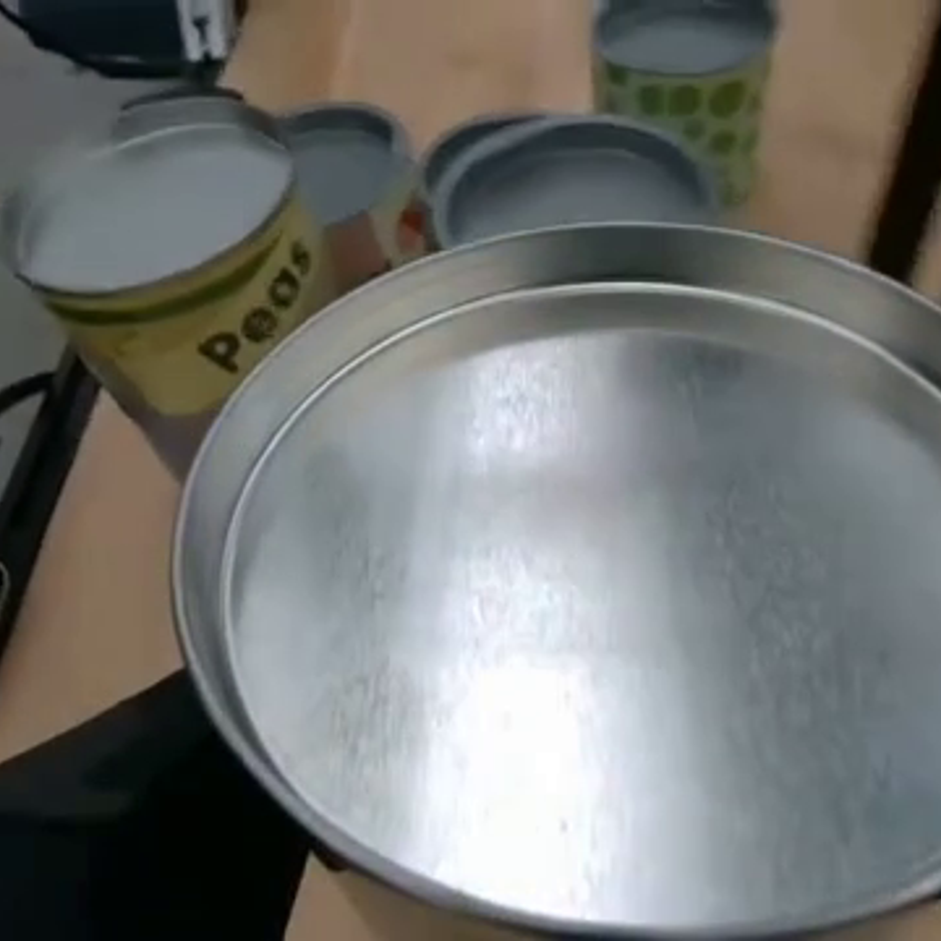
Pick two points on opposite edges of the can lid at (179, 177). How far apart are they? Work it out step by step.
Real size ≈ 6.7 cm
Opposite edges: (28, 278), (270, 117)
Size in the image = √((270 − 28)² + (278 − 117)²) = 291 px
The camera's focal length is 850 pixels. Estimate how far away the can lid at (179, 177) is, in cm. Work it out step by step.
Distance = focal length × real size ÷ size in the image = 850 × 6.7 ÷ 291 = 19.6 cm
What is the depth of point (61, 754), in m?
0.063
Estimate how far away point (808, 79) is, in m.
0.355
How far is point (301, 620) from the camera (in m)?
0.078
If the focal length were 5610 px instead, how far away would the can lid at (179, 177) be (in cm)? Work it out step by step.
Distance = focal length × real size ÷ size in the image = 5610 × 6.7 ÷ 291 = 129.2 cm
